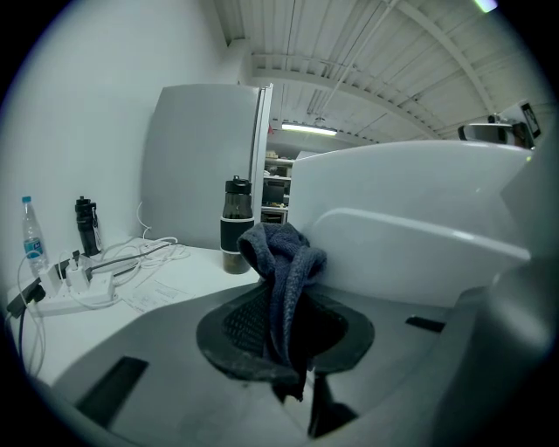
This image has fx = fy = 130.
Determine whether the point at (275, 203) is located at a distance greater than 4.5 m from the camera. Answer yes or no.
no
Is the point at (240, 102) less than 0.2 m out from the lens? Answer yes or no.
no
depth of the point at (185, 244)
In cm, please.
50.5 cm
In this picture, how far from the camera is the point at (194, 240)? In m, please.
0.515 m
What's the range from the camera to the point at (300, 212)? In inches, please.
5.2 in
